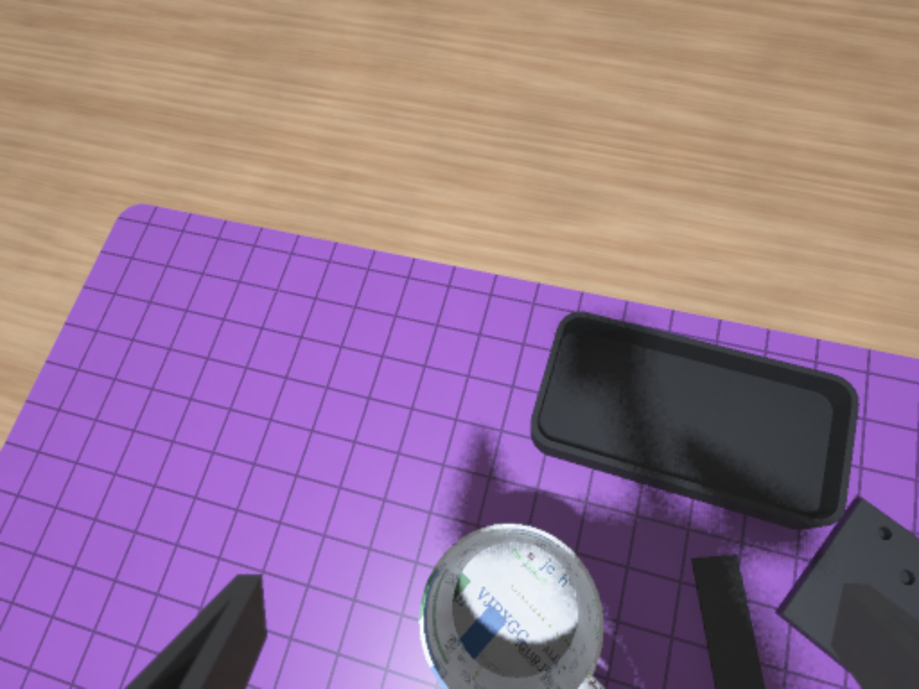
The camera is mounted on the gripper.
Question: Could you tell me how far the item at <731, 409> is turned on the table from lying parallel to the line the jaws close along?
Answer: 17°.

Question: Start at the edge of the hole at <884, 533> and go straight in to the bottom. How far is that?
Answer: 7 millimeters.

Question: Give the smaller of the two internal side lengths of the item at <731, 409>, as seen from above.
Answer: 73 millimeters.

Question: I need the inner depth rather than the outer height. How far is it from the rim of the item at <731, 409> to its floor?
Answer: 22 millimeters.

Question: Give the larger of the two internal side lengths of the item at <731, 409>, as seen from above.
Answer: 151 millimeters.

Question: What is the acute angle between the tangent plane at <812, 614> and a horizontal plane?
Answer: 0°.

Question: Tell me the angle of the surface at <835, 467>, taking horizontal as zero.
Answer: 89°.

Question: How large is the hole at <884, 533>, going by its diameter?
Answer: 7 millimeters.

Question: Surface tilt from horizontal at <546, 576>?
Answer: 0°.

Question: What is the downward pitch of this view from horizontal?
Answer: 69°.

